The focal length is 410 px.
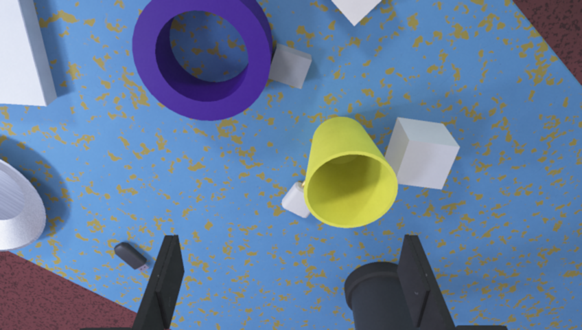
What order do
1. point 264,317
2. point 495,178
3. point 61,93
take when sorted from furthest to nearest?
point 264,317 → point 495,178 → point 61,93

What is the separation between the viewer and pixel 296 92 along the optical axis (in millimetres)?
403

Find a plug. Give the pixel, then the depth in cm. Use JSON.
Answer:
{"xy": [296, 201], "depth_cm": 45.4}

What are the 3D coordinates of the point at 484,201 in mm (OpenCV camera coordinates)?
(224, 42, 476)

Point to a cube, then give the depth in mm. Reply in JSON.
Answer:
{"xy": [421, 152], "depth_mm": 384}

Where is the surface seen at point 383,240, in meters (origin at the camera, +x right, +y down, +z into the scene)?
(0.115, 0.094, 0.507)

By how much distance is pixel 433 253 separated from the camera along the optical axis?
0.52 meters

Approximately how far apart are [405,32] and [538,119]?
0.567 ft

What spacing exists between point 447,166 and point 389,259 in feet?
0.59

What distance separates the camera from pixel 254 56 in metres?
0.34

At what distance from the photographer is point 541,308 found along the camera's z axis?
0.58m

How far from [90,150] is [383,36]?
321mm

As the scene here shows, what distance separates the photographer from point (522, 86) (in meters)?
0.40

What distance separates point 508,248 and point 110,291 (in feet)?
1.72

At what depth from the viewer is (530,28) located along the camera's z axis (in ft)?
1.22

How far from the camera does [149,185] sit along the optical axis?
462 mm

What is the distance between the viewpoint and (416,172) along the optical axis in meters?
0.40

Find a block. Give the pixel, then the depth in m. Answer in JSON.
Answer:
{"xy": [289, 66], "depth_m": 0.372}

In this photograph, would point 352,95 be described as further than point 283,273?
No

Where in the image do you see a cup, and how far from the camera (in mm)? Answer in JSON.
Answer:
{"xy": [347, 177], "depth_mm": 425}

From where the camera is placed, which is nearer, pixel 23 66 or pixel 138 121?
pixel 23 66
